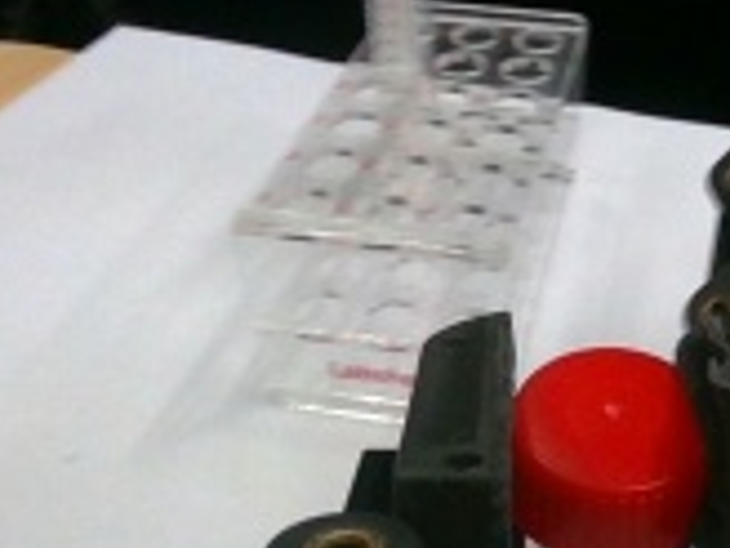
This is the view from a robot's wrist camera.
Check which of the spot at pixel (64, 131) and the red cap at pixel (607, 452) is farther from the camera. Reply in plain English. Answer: Between the spot at pixel (64, 131) and the red cap at pixel (607, 452), the one lying at greater depth is the spot at pixel (64, 131).
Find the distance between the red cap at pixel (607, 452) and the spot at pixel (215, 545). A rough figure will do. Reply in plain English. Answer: Going straight from the red cap at pixel (607, 452) to the spot at pixel (215, 545) covers 22 cm.
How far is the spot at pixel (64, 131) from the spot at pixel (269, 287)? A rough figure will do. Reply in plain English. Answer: A straight line from the spot at pixel (64, 131) to the spot at pixel (269, 287) would be 16 cm long.
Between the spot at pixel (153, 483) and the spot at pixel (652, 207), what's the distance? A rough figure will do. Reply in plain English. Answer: distance from the spot at pixel (153, 483) to the spot at pixel (652, 207) is roughly 23 cm
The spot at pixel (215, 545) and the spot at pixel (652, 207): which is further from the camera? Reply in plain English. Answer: Of the spot at pixel (215, 545) and the spot at pixel (652, 207), the more remote from the camera is the spot at pixel (652, 207).
